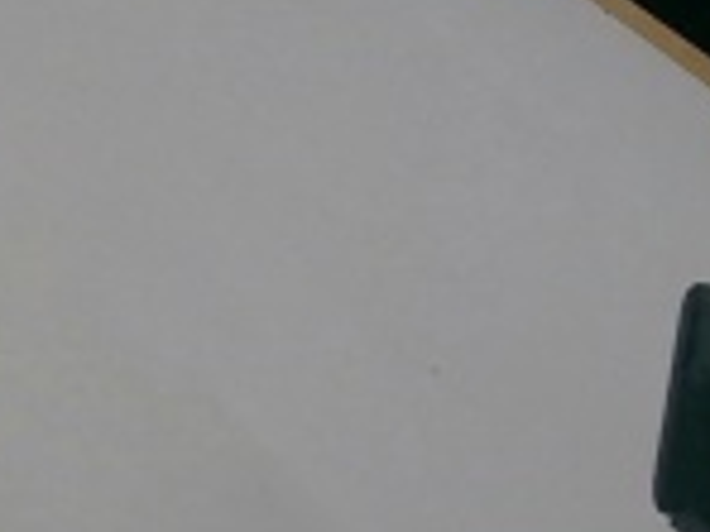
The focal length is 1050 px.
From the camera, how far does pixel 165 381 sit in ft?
0.644

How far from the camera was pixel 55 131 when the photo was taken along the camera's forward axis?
23.7 cm

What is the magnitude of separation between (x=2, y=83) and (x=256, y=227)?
0.070 metres

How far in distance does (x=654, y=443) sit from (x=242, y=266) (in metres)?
0.102

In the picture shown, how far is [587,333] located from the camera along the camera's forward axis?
27.1 cm

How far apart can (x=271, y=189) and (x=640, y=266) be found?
0.369 ft

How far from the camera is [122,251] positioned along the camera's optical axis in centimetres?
21.7

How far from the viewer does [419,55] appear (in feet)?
1.145

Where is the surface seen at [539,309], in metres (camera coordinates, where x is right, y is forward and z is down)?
(0.044, 0.270, 0.011)

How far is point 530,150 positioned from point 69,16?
0.474 ft

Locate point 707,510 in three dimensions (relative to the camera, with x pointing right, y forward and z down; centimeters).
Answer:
(3.0, 9.7, 2.1)

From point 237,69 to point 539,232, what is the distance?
95 millimetres

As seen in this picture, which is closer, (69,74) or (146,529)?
(146,529)

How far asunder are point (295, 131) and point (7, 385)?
12.6cm

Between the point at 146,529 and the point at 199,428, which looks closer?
the point at 146,529

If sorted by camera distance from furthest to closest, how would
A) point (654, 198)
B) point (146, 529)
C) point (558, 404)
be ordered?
point (654, 198)
point (558, 404)
point (146, 529)

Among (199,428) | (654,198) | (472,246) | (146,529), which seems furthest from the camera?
(654,198)

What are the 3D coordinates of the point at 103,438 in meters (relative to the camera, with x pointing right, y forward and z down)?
(-0.045, 0.180, 0.031)

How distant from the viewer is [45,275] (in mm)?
202

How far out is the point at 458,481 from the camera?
212 mm

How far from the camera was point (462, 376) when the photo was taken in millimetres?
237

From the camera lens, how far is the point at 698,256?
32.6 centimetres

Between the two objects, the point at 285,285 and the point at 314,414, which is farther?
the point at 285,285
